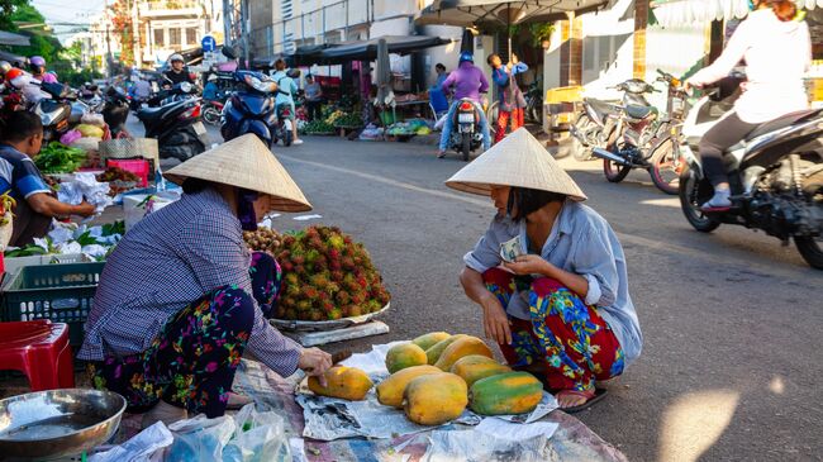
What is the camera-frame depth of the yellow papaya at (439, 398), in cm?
309.6
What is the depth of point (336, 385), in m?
3.354
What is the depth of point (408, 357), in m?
3.584
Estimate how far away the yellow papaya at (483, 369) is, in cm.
338.3
